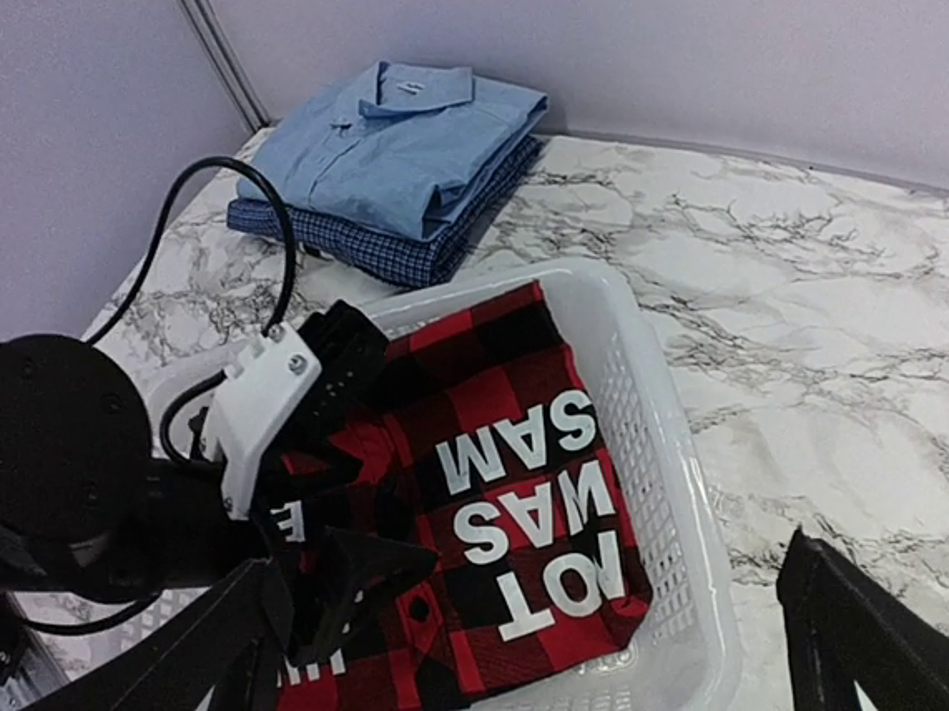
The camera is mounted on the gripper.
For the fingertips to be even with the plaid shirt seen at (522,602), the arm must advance 124 millimeters.
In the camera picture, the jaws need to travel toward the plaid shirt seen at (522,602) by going down.
